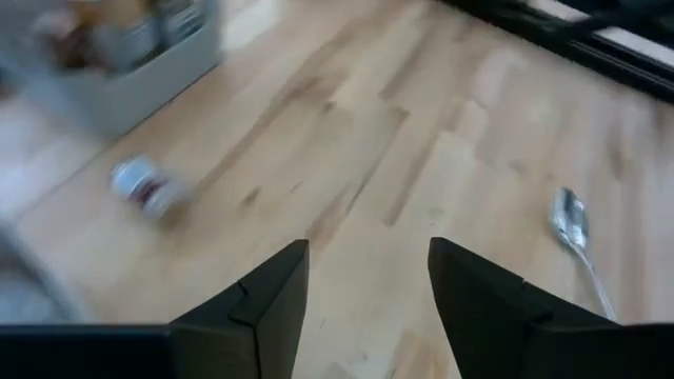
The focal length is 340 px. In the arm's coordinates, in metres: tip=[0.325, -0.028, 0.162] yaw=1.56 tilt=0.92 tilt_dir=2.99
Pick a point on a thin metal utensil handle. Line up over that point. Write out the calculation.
Thin metal utensil handle: at (597, 284)
Going straight down, the gripper lands at: (311, 340)
Error right in the picture ≈ 0.274 m
Error up in the picture ≈ 0.055 m
Picture right, in the arm's axes = (cos(yaw), sin(yaw)) = (cos(1.56), sin(1.56)) = (0.011, 1.000)
Picture up, in the arm's axes = (-sin(yaw), cos(yaw)) = (-1.000, 0.011)
Move = error right × picture right + error up × picture up = 0.274 × (0.011, 1.000) + 0.055 × (-1.000, 0.011) = (-0.052, 0.275) m
Goal = tip + move = (0.325, -0.028) + (-0.052, 0.275) = (0.273, 0.247) m
Distance to move = √((-0.052)² + 0.275²) = 0.280 m
Already lined up (within 0.02 m)? 0.280 ≥ 0.02, so no
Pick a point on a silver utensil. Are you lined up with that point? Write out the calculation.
Silver utensil: at (567, 211)
Going straight down, the gripper lands at: (311, 340)
Error right in the picture ≈ 0.258 m
Error up in the picture ≈ 0.128 m
Picture right, in the arm's axes = (cos(yaw), sin(yaw)) = (cos(1.56), sin(1.56)) = (0.011, 1.000)
Picture up, in the arm's axes = (-sin(yaw), cos(yaw)) = (-1.000, 0.011)
Move = error right × picture right + error up × picture up = 0.258 × (0.011, 1.000) + 0.128 × (-1.000, 0.011) = (-0.125, 0.259) m
Goal = tip + move = (0.325, -0.028) + (-0.125, 0.259) = (0.200, 0.231) m
Distance to move = √((-0.125)² + 0.259²) = 0.288 m
Lined up (within 0.02 m)? 0.288 ≥ 0.02, so no
